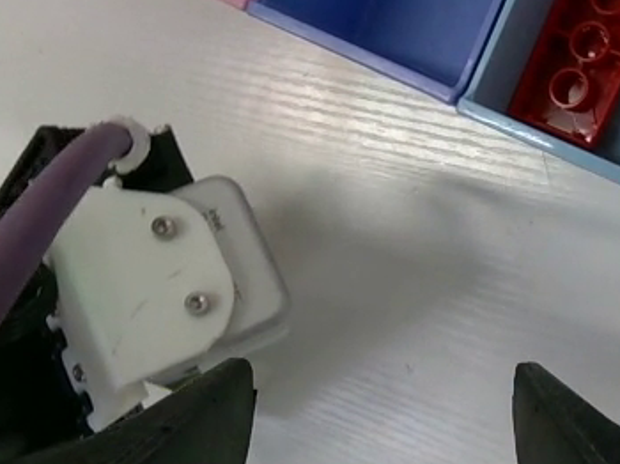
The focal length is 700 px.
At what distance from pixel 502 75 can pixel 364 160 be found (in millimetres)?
87

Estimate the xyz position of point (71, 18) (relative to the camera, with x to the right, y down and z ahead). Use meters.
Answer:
(-0.111, -0.100, 0.355)

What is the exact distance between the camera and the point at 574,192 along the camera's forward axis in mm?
253

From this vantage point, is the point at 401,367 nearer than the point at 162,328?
No

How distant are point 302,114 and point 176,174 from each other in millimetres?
130

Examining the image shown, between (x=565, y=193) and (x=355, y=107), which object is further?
(x=355, y=107)

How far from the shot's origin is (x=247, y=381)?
0.144m

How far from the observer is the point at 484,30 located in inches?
7.73

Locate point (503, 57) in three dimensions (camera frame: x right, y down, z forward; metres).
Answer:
(0.059, -0.053, 0.209)

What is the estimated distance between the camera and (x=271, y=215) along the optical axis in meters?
0.313

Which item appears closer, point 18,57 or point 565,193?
point 565,193

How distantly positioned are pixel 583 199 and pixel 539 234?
0.070ft

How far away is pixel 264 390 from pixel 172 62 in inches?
6.07

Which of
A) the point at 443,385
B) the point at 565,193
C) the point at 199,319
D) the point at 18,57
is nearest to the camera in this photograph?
the point at 199,319

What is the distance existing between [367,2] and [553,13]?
7.9cm

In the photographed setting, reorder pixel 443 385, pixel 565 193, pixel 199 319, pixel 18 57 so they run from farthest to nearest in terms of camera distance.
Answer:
pixel 18 57 > pixel 443 385 > pixel 565 193 > pixel 199 319

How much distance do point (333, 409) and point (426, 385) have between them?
1.79 inches

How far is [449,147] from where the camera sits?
10.80 inches

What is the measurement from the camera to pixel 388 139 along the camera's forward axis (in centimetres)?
28.5

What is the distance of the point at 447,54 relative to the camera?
26.8cm

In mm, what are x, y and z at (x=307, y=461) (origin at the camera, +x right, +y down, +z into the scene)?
(-1, 105, 314)

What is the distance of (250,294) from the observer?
17.1 cm

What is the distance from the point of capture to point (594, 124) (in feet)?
0.764
